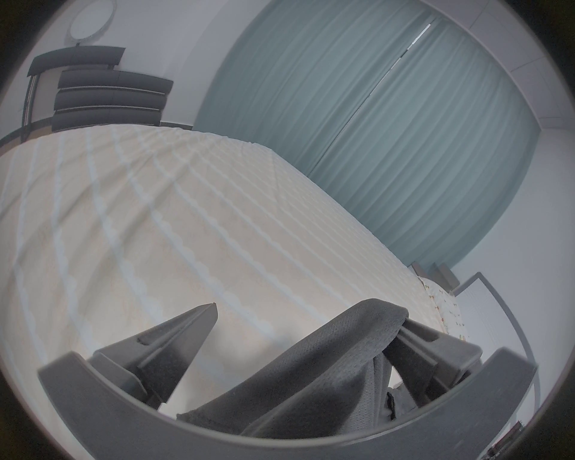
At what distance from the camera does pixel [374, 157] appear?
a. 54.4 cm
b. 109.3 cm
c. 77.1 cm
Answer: b.
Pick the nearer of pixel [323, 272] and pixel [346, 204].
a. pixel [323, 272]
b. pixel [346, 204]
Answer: a.
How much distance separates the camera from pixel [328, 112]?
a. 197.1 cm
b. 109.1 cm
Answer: b.
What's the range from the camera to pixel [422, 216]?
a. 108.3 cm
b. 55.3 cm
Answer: a.
